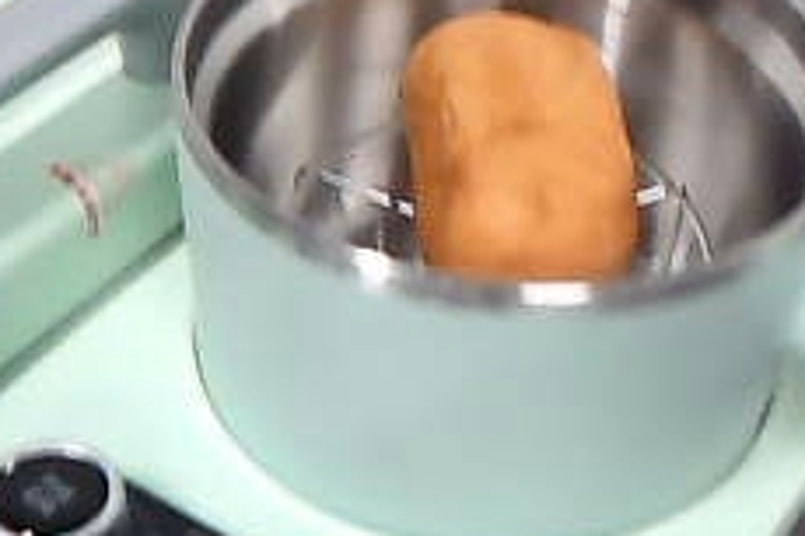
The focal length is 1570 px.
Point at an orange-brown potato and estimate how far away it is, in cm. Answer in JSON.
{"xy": [526, 176], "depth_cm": 34.9}
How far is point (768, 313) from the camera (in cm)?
34.2
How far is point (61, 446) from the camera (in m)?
0.358
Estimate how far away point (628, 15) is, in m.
0.402
